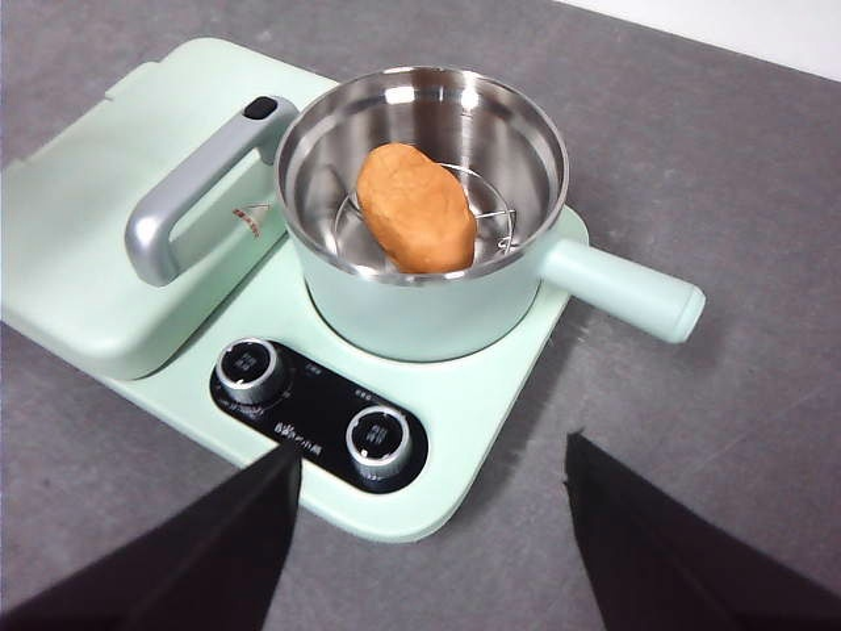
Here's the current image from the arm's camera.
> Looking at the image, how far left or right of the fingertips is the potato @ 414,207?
left by 0.9 cm
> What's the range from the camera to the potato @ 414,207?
30.7 cm
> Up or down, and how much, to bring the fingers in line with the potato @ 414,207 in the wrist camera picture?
up by 1.3 cm
